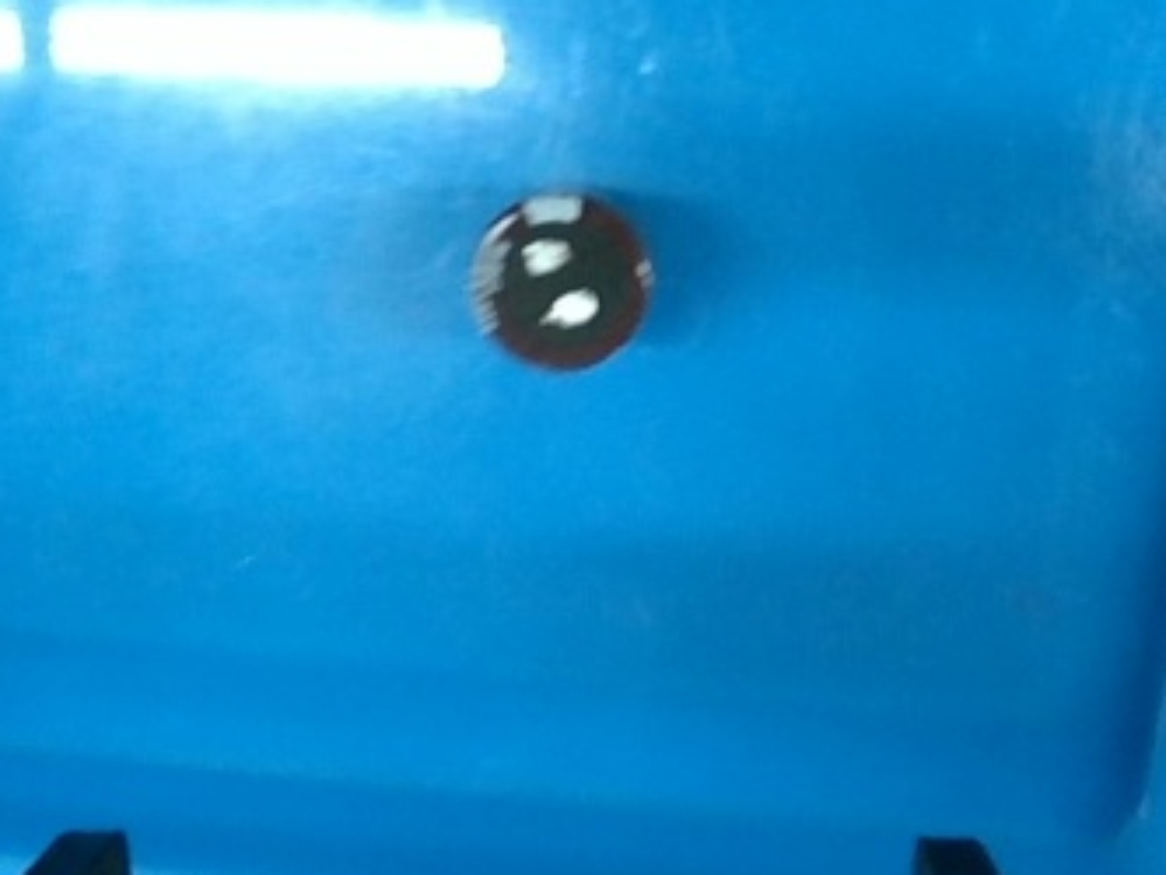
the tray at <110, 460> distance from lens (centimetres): 28.7
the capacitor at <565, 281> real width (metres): 0.030
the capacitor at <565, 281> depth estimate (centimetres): 22.9
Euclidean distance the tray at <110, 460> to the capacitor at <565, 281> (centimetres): 11.9
